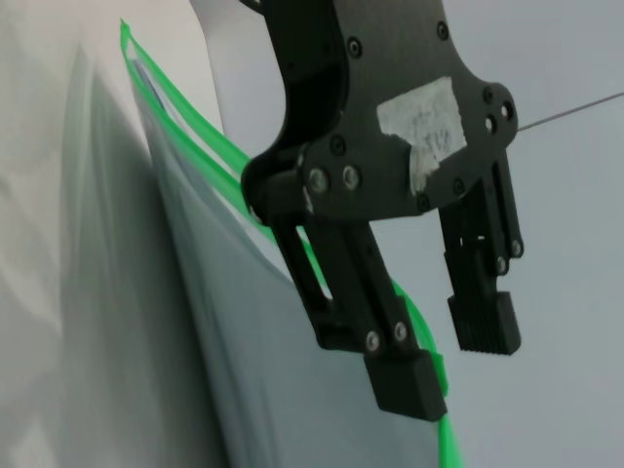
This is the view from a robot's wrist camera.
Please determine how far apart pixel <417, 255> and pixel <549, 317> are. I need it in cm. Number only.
11.0

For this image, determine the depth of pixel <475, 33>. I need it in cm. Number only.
55.0

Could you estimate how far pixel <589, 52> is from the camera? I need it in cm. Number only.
50.7

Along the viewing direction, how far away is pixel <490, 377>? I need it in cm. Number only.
43.2

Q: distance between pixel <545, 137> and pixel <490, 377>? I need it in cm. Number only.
20.9

